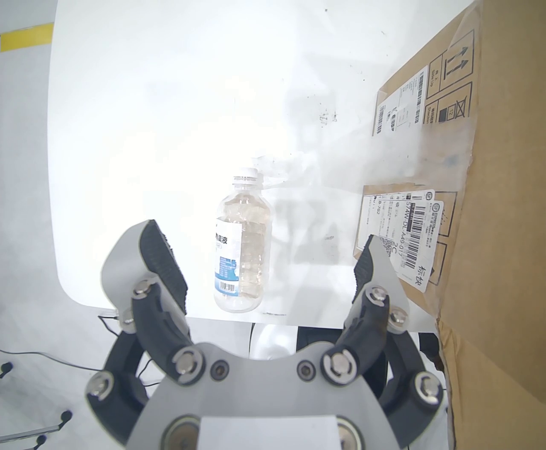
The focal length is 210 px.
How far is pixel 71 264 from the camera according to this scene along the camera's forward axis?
315 mm

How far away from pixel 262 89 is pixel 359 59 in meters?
0.137

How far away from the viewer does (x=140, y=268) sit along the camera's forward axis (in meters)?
0.083

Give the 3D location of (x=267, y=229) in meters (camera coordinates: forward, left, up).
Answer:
(0.290, -0.003, -0.004)

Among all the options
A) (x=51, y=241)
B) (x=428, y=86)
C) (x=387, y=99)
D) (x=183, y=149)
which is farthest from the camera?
(x=51, y=241)

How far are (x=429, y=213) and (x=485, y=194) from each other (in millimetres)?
47

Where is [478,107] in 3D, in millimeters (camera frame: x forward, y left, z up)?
(118, -138, 78)

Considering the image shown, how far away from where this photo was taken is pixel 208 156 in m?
0.285

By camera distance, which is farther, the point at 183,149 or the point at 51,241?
the point at 51,241

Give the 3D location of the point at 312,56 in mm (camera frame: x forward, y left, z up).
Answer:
(261, -62, 228)

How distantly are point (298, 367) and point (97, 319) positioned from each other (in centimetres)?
133.8

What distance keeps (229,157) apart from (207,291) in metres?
0.206

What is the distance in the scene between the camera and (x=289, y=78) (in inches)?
10.49

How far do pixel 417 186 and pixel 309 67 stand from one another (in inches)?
8.30

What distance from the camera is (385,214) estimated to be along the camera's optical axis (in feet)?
0.741

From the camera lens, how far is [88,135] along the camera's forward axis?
281 millimetres

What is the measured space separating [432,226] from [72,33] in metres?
0.510

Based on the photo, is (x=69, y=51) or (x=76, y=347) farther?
(x=76, y=347)

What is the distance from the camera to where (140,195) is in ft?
0.970

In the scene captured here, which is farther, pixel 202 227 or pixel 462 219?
pixel 202 227

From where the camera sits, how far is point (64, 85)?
26.8cm

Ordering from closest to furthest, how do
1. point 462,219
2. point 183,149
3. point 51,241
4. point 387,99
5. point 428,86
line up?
point 462,219
point 428,86
point 387,99
point 183,149
point 51,241

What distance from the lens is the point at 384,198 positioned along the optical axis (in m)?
0.232
